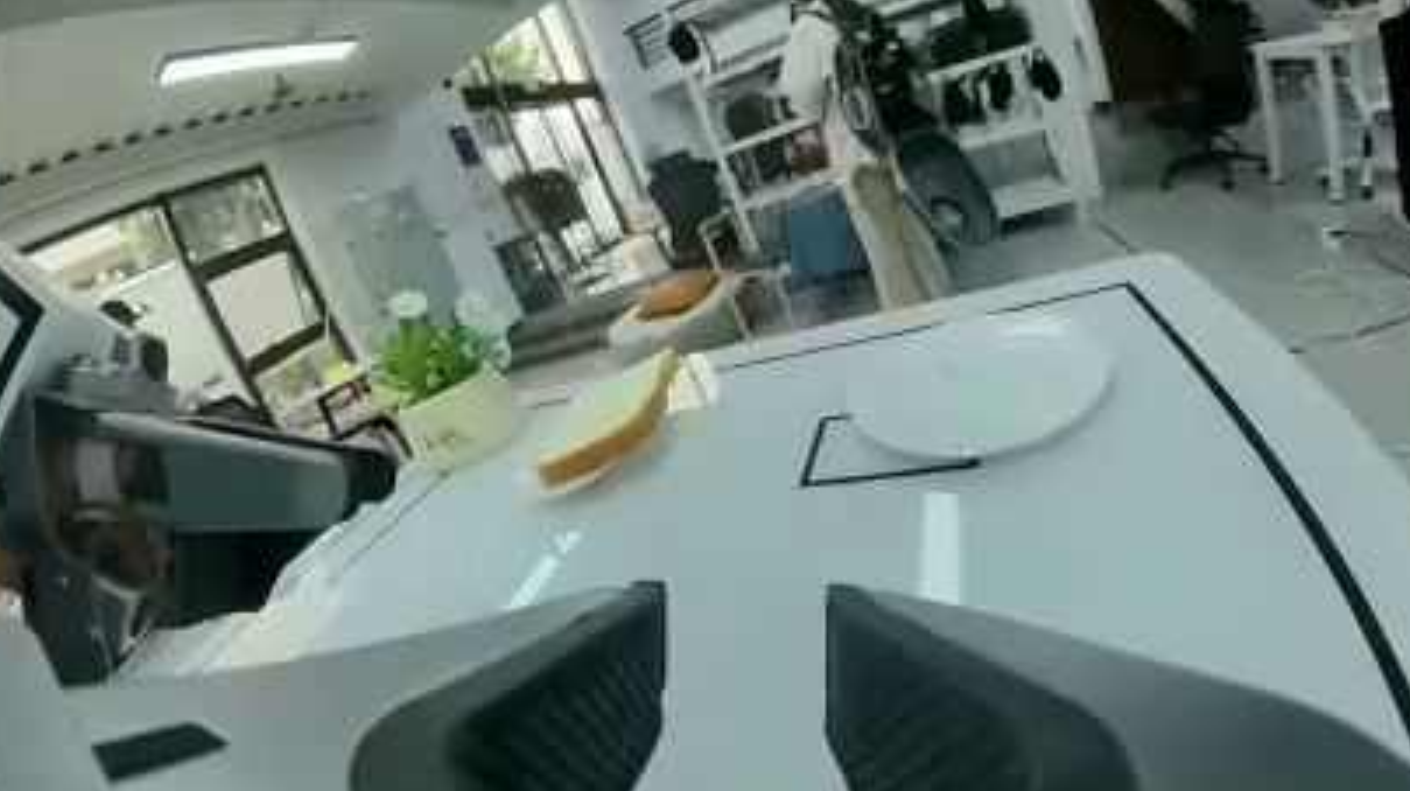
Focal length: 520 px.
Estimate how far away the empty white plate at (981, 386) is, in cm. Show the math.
Real span: about 15.1 cm
Opposite edges: (851, 388), (1107, 388)
Apparent span = 1107 - 851 = 256 px
Distance = focal length * real span / apparent span = 520 * 15.1 / 256 = 30.7 cm
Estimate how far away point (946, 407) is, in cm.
28.6
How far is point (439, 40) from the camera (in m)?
3.522
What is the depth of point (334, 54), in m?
2.449
